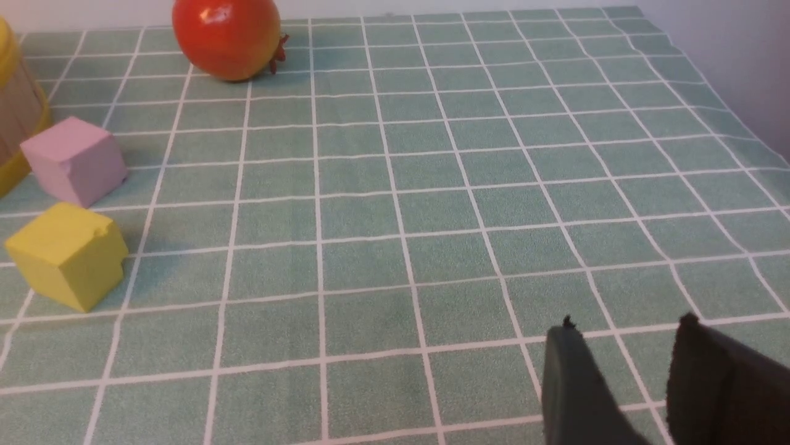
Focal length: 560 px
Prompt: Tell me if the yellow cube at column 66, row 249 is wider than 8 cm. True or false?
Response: false

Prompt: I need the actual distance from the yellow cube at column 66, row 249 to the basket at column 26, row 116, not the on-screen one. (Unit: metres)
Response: 0.143 m

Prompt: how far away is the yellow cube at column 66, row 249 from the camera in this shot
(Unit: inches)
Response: 10.3 in

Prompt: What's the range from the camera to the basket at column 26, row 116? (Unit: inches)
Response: 13.8 in

